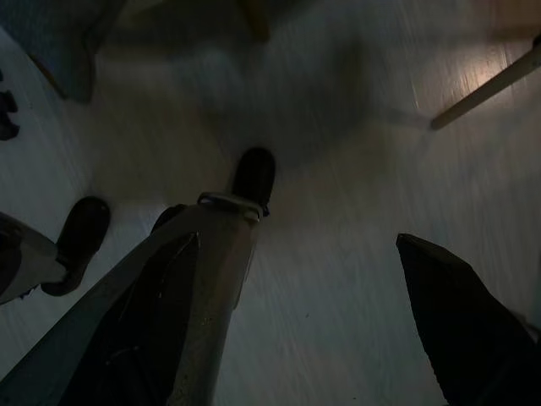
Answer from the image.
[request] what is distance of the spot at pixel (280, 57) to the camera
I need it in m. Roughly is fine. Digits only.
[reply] 0.58
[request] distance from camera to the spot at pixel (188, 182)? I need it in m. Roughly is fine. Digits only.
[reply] 0.62
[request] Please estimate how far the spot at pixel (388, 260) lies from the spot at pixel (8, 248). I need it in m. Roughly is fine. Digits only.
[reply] 0.58
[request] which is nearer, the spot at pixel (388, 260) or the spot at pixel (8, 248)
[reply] spot at pixel (8, 248)
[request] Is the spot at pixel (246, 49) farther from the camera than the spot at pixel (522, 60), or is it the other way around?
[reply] spot at pixel (246, 49)
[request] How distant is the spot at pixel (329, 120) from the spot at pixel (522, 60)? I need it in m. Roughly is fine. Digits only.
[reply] 0.28
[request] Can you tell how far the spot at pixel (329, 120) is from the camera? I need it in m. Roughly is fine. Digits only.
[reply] 0.61
